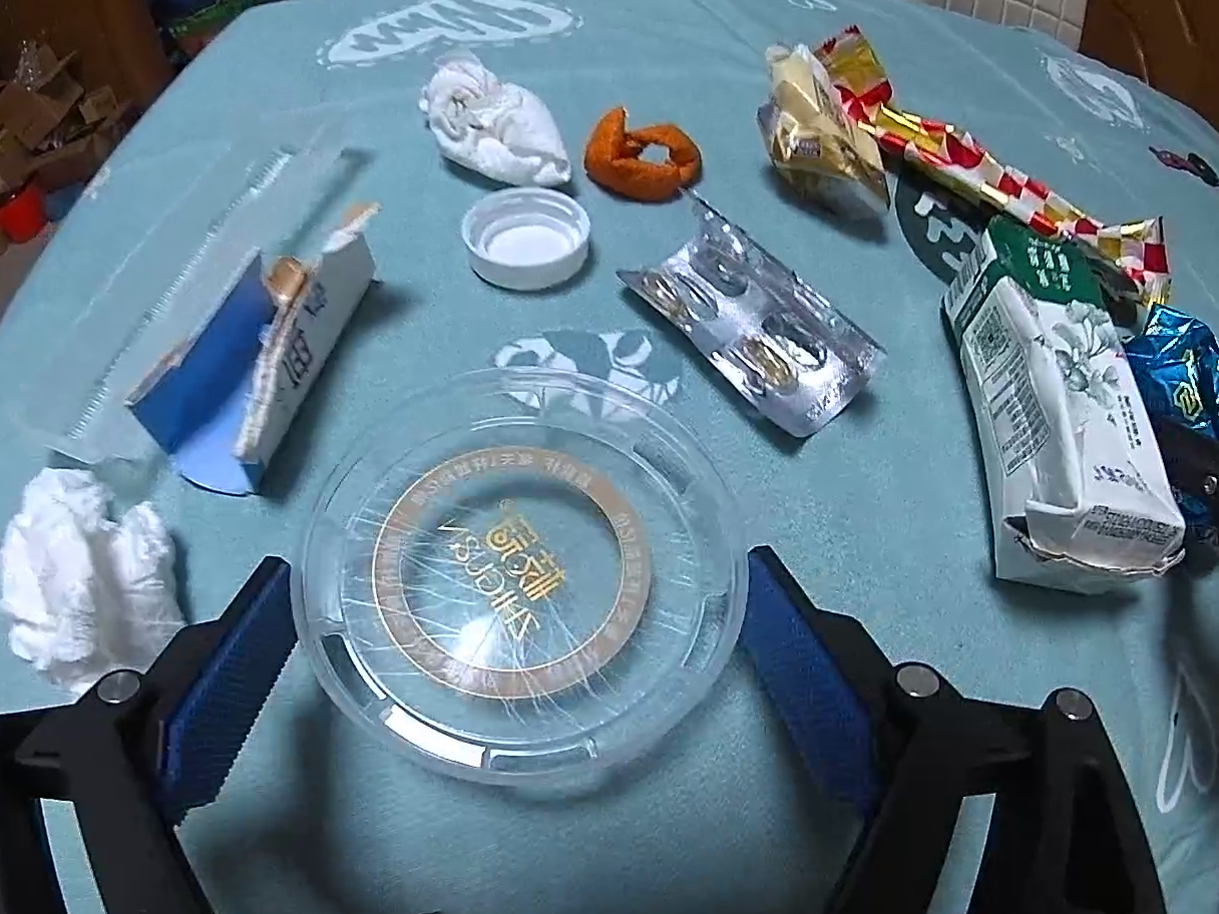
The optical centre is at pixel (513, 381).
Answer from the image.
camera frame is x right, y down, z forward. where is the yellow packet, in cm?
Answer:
(10.8, -9.4, 18.8)
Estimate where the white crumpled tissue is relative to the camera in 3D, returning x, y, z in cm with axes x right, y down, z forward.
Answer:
(-9.0, 4.0, 9.9)
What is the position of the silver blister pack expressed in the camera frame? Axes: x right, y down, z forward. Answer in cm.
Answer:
(6.6, -1.9, 16.4)
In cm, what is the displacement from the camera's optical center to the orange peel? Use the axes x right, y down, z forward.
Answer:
(4.8, -9.1, 22.3)
